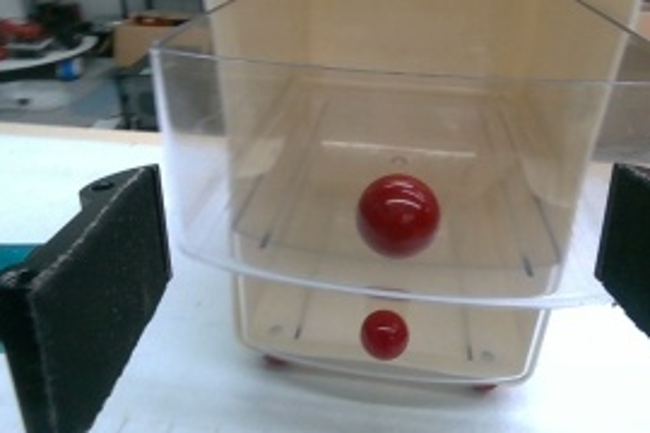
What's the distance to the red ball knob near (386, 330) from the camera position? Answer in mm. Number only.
184
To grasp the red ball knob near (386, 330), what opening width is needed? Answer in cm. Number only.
1.6
